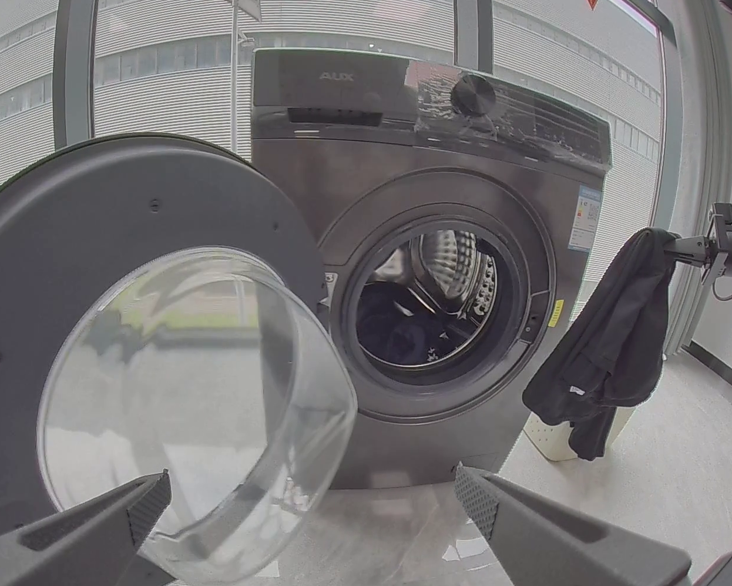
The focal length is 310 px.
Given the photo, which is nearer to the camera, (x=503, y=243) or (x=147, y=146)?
(x=147, y=146)

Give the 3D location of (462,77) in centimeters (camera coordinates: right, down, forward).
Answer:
(13.8, -28.7, 36.6)

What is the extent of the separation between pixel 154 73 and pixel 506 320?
53.34 inches

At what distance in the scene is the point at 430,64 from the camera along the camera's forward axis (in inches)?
14.31

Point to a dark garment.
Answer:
[613, 344]

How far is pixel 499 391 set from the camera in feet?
1.93

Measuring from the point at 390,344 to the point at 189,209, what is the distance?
1.841 ft

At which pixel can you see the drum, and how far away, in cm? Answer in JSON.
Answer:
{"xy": [436, 302], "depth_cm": 83.1}

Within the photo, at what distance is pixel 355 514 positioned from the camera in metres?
0.58

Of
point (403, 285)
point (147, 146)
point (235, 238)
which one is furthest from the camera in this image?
point (403, 285)

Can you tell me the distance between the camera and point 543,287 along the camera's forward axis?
0.52 metres

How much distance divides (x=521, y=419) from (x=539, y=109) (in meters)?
0.61

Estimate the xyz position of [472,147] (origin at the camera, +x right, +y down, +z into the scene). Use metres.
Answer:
(0.153, -0.203, 0.406)

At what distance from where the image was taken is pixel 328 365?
306mm

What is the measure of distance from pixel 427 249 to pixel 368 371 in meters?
0.38

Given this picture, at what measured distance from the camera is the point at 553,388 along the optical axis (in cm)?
44.4

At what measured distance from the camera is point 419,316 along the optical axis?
2.375 feet

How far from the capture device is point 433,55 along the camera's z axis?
38.32 inches

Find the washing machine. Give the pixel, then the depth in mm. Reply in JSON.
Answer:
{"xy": [436, 167], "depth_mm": 411}
